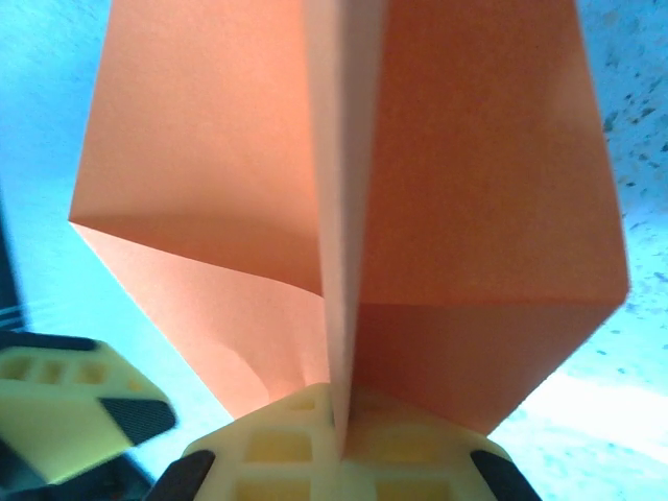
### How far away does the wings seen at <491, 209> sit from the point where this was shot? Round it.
7 cm

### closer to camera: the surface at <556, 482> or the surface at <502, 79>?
the surface at <502, 79>

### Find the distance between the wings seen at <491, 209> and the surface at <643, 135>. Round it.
8 cm

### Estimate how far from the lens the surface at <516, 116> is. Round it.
7 cm

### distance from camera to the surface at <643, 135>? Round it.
12 cm

